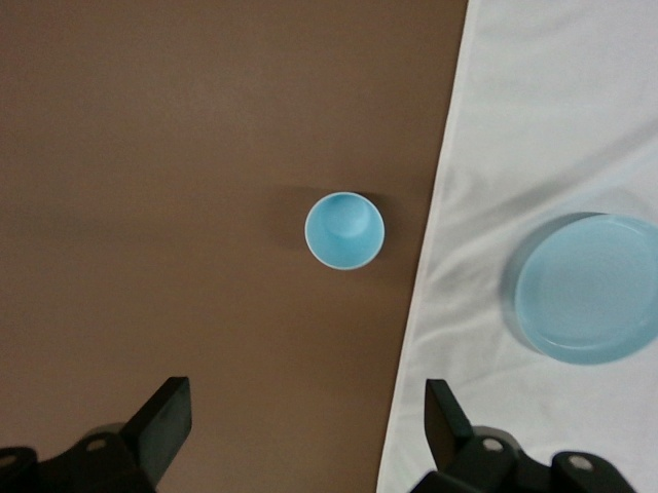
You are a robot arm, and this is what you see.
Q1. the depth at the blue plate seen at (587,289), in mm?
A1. 465 millimeters

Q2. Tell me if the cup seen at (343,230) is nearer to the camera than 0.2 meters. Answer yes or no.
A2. No

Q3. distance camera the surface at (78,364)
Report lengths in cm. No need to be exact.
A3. 54 centimeters

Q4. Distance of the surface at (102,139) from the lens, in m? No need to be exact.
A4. 0.46 meters

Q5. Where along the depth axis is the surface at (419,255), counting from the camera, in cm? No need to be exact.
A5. 47 centimeters

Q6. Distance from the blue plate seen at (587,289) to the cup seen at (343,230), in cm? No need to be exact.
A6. 29 centimeters

